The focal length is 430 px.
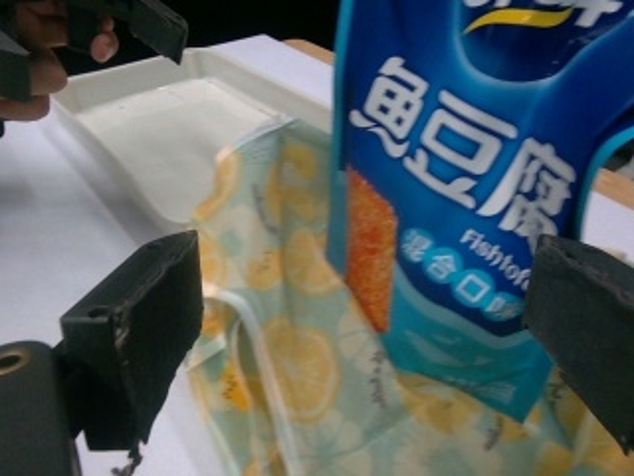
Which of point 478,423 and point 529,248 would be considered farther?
point 478,423

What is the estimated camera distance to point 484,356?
18.8cm

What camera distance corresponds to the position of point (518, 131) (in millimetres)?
158

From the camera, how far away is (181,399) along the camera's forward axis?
240 mm

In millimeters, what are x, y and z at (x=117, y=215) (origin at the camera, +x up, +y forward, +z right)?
(19, 362, -167)

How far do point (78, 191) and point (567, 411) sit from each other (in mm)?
406

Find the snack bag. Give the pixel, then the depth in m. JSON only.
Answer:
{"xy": [476, 149], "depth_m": 0.166}

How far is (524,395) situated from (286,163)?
181 millimetres

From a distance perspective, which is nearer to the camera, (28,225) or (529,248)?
(529,248)

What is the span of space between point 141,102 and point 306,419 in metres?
0.458

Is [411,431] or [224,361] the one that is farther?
[224,361]

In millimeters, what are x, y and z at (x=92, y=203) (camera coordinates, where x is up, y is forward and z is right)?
(30, 374, -196)

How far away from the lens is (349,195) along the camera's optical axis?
0.771 feet

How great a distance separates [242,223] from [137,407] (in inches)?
6.13

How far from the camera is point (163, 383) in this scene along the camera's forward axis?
78mm

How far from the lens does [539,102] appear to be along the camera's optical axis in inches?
5.92

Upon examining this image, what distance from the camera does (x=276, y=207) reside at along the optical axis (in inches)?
9.23

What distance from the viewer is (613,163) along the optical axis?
1.611 meters
